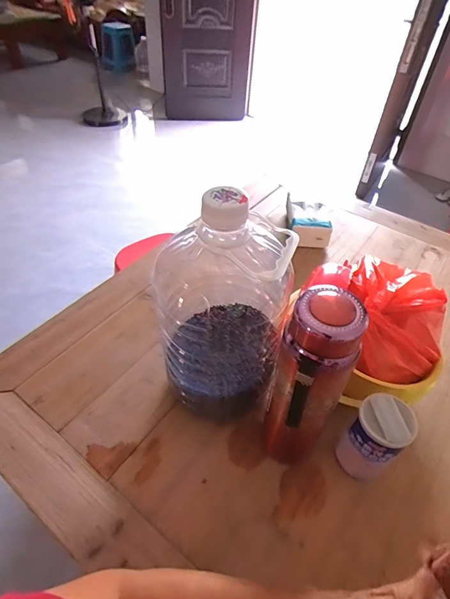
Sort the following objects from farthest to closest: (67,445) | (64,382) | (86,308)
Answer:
(86,308) → (64,382) → (67,445)

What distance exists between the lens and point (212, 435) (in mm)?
540

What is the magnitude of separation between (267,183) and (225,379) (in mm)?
730

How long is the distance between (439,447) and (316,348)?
343 millimetres

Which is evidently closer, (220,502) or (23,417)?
(220,502)

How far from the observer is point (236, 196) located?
1.242ft

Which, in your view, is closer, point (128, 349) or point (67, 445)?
point (67, 445)

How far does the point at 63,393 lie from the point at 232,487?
0.992 feet

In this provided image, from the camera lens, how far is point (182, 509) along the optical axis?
1.559ft

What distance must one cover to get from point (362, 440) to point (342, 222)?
0.58 m

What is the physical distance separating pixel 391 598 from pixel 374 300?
1.042 ft

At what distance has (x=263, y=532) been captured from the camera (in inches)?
18.03

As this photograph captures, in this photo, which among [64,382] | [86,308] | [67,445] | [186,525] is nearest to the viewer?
[186,525]

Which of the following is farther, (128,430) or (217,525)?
(128,430)

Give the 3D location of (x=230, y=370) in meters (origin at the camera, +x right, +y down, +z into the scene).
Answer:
(0.007, 0.097, 0.501)

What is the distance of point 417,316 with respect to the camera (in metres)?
0.49

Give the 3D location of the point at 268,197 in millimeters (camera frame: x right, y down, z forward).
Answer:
(118, -275, 995)

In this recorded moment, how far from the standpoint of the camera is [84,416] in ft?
1.84

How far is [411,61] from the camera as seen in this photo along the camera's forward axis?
82.47 inches

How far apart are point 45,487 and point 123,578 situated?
0.22m

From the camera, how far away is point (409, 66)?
211.3 cm

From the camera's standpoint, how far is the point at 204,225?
1.281ft

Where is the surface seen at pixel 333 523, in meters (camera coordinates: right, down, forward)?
(0.138, 0.284, 0.466)
